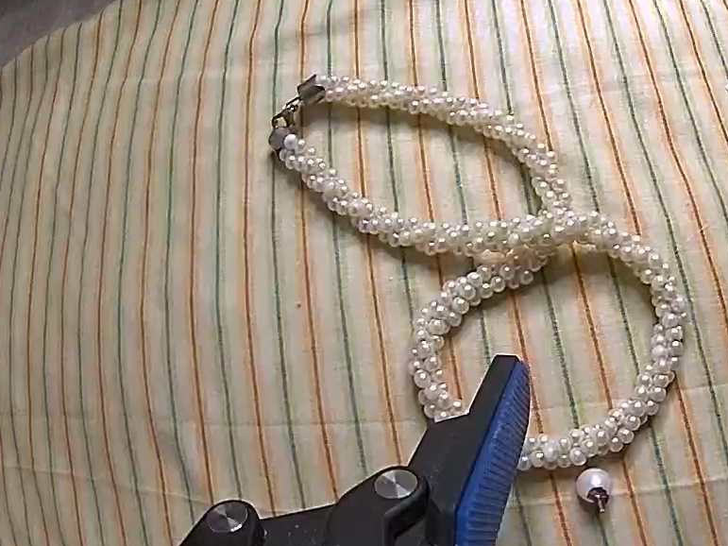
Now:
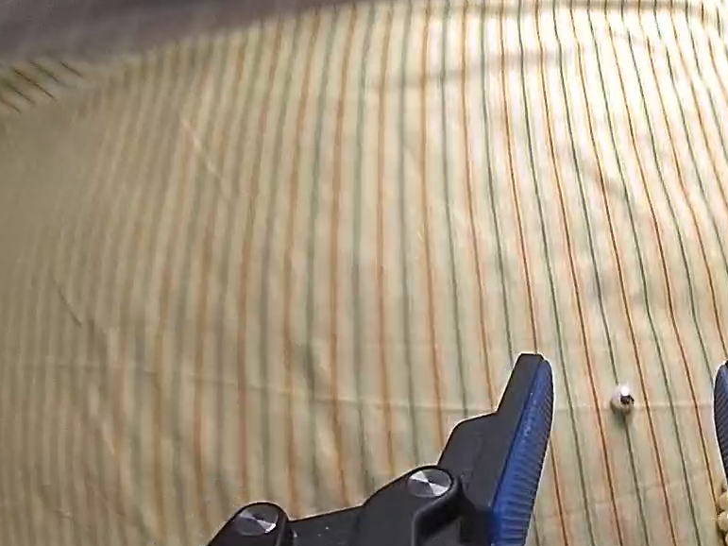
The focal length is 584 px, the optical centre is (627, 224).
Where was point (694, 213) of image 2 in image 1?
[691, 188]
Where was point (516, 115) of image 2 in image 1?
[428, 68]
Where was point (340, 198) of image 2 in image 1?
[197, 222]
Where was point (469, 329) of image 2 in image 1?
[370, 399]
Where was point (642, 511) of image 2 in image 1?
out of view
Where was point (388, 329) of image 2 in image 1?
[265, 406]
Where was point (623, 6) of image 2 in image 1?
out of view
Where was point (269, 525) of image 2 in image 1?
on the gripper
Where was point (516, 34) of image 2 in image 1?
out of view
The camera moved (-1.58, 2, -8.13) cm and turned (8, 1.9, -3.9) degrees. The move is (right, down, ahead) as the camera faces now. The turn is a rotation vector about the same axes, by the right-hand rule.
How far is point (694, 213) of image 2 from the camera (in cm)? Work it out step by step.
In image 1: (691, 188)
Lens distortion: small
Corrected for the turn = (691, 188) rotated by (-8, -1.9, 3.9) degrees = (671, 273)
Parallax in y = 273 − 213 = 60 px
Pixels from centre = 273 − 224 = 49 px
Depth = (focal length × move down − pixels from centre × move ahead) / parallax = (584 × 2 − 49 × (-8.13)) / 60 = (1168 − (-398.37)) / 60 = 1566.37 / 60 = 26.1 cm
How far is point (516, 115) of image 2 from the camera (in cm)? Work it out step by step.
In image 1: (428, 68)
Lens distortion: too large to triangulate
Depth ≈ 25.6 cm
